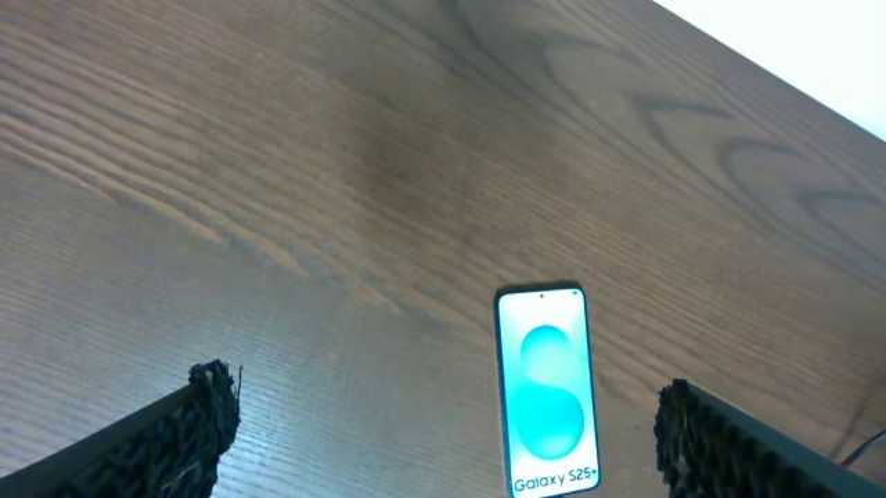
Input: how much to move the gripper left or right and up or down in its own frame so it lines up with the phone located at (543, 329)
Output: right: 7.6 cm, then down: 13.8 cm
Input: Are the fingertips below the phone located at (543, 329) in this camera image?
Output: yes
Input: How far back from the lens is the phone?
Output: 35.0 cm
